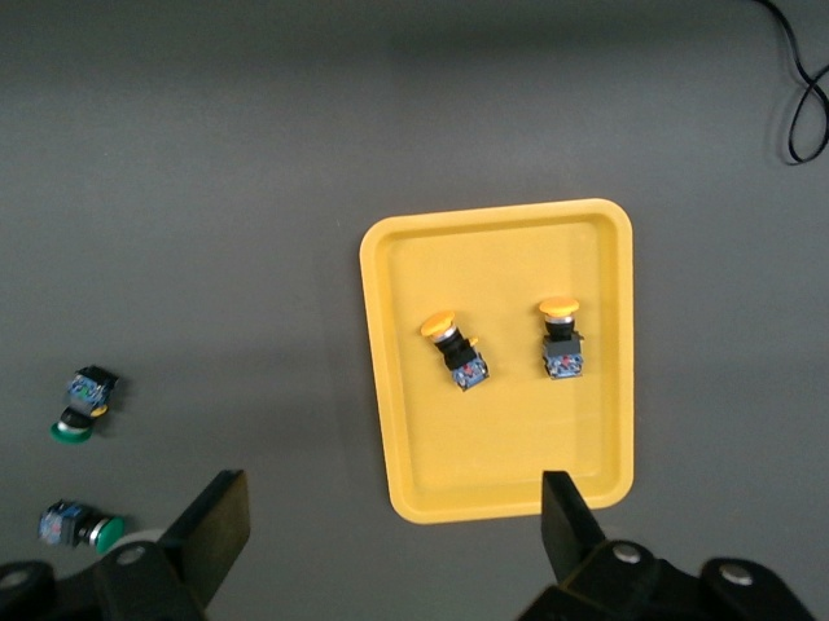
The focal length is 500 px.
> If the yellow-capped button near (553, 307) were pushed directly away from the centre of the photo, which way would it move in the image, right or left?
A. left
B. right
B.
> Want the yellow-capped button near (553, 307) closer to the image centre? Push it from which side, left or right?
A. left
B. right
B.
